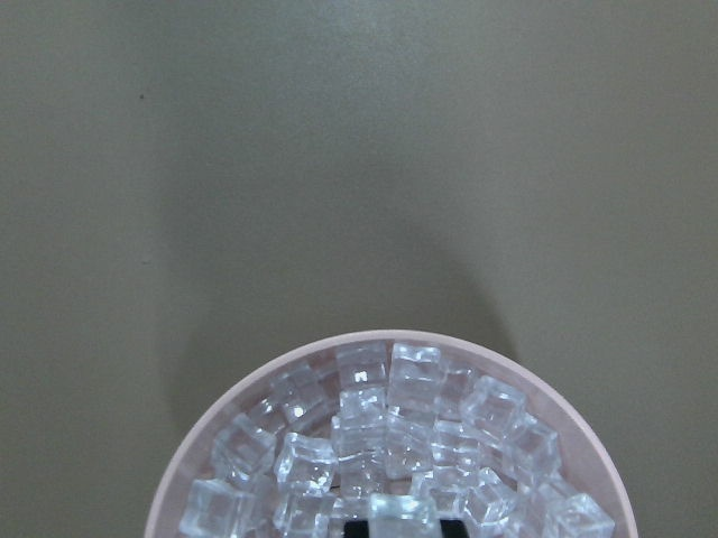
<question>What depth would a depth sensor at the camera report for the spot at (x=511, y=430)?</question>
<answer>9.4 in</answer>
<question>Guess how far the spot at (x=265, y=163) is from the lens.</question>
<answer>11.9 in</answer>
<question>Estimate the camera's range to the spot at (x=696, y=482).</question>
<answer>12.0 in</answer>
